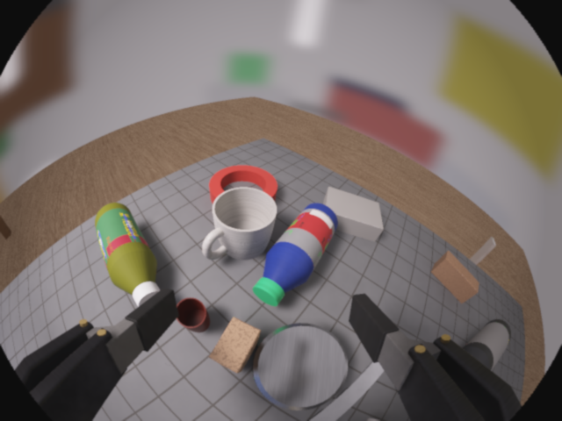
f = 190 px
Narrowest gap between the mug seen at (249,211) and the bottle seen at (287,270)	0.01 metres
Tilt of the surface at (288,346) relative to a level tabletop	0 degrees
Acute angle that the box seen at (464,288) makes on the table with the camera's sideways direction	52 degrees
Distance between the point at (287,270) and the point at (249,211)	0.11 metres
